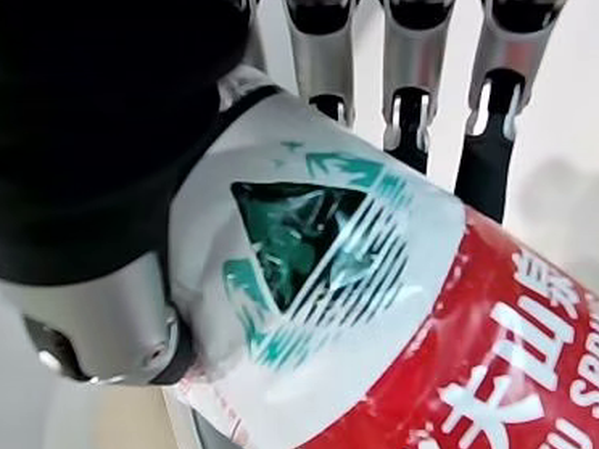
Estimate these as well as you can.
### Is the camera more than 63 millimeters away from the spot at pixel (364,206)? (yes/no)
yes

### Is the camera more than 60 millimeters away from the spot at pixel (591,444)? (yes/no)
yes

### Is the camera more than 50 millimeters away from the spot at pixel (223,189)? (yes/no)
yes

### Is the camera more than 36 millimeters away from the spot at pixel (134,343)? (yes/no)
yes

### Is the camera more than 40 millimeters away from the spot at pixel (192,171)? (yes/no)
yes

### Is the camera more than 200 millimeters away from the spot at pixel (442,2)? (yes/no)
no

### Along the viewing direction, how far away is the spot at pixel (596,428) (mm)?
76 millimeters

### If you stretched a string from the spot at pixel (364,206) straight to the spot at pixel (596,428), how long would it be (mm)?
49 millimeters

